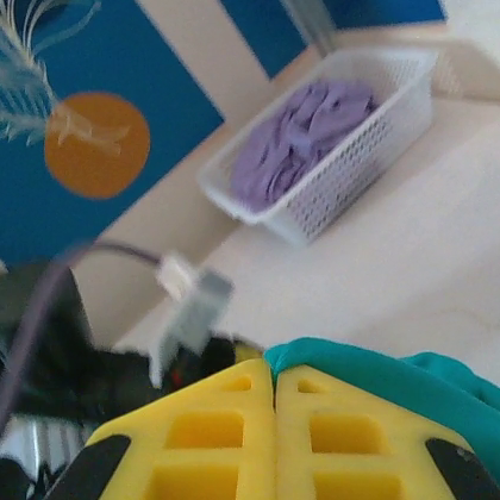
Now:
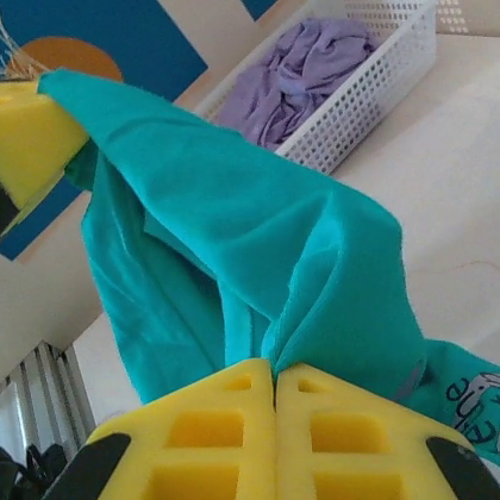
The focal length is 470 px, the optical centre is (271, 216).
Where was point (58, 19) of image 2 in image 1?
[95, 77]
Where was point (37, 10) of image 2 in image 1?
[78, 69]
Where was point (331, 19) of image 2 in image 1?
[338, 81]
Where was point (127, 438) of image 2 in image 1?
on the gripper
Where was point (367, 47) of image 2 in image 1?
[369, 107]
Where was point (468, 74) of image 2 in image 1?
[461, 135]
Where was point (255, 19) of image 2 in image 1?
[270, 77]
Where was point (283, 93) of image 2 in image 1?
[292, 146]
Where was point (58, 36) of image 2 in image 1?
[94, 91]
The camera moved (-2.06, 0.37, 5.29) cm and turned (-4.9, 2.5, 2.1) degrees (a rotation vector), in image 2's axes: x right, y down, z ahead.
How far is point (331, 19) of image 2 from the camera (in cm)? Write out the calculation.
In image 1: (338, 81)
Lens distortion: small
Corrected for the turn = (338, 81) rotated by (4.9, -2.5, -2.1) degrees = (313, 35)
Disparity in x = 313 - 331 = -18 px
Pixels from centre = 313 - 271 = 42 px
Depth = (focal length * move right - pixels from centre * move ahead) / disparity = (470 * (-2.06) - 42 * 5.29) / (-18) = (-968.2 - 222.18) / (-18) = -1190.38 / (-18) = 66.1 cm
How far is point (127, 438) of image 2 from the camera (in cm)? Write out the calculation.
In image 1: it moves with the camera, so can't triangulate
Estimated depth ≈ 6.3 cm
